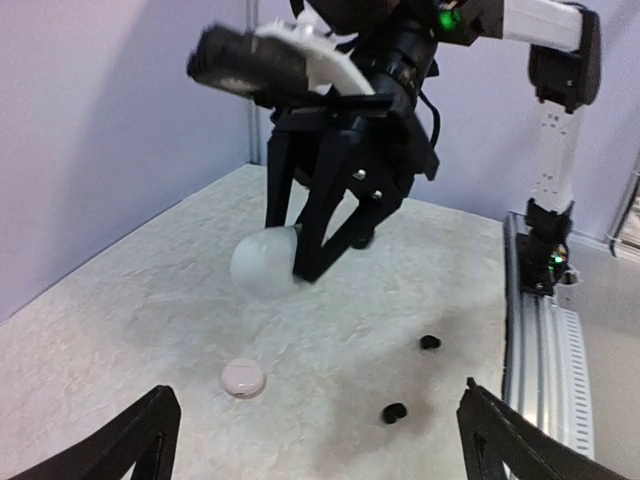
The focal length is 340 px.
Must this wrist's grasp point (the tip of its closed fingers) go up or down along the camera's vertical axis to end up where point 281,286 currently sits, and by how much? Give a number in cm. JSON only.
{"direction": "up", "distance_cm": 2.6}

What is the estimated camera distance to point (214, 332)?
0.435m

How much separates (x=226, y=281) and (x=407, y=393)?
0.319 meters

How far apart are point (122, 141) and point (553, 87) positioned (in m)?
0.729

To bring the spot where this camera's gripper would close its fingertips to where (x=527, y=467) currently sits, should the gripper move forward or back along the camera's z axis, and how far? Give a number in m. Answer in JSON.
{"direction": "back", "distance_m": 0.039}

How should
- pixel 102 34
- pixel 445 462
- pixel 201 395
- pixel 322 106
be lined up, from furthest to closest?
pixel 102 34
pixel 201 395
pixel 445 462
pixel 322 106

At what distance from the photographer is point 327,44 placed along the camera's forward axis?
14.6 centimetres

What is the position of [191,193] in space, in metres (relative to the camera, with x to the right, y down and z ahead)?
(-0.314, -0.105, 0.808)

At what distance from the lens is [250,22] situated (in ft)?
2.602

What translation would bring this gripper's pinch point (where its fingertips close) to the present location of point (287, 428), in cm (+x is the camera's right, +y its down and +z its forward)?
(-3.2, 15.3, 23.1)

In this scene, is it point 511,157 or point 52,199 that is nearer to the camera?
point 52,199

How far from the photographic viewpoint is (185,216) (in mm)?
693

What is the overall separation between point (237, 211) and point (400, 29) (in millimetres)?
571

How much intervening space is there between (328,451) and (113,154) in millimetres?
613

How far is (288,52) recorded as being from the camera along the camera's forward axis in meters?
0.135

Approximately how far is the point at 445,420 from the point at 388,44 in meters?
0.372

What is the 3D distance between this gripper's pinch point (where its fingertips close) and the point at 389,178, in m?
0.135

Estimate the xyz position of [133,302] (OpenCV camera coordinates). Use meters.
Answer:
(-0.285, 0.104, 0.470)

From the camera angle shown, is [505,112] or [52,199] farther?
[505,112]

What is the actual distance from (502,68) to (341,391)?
709 mm

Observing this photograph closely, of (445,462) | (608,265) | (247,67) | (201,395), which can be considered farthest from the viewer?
(608,265)

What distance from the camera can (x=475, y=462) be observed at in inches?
3.05

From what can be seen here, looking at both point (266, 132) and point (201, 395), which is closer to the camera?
point (201, 395)

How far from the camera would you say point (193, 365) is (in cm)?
38.6

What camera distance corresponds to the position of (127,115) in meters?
0.569

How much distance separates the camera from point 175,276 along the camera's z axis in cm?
52.7

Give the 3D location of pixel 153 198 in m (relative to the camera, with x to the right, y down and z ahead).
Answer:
(-0.363, -0.082, 0.694)
